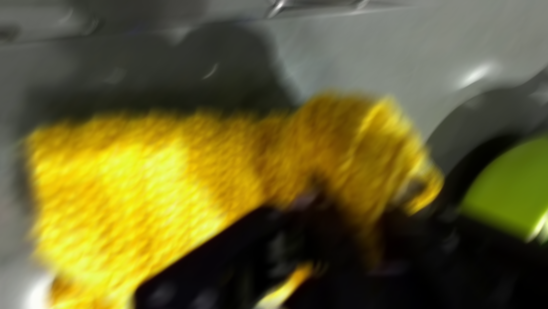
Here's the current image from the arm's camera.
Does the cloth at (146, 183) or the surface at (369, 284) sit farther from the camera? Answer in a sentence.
Ranking the cloth at (146, 183) and the surface at (369, 284) by depth, the farther comes out as the cloth at (146, 183).

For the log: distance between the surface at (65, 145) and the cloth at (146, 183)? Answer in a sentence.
Between the surface at (65, 145) and the cloth at (146, 183), the distance is 0.040 meters.

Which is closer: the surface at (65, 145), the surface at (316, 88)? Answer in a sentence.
Between the surface at (65, 145) and the surface at (316, 88), the lens is nearest to the surface at (65, 145).

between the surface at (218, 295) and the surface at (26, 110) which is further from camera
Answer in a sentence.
Of the surface at (218, 295) and the surface at (26, 110), the more remote from the camera is the surface at (26, 110).

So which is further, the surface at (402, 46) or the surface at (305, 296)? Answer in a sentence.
As for the surface at (402, 46) and the surface at (305, 296), the farther away is the surface at (402, 46).

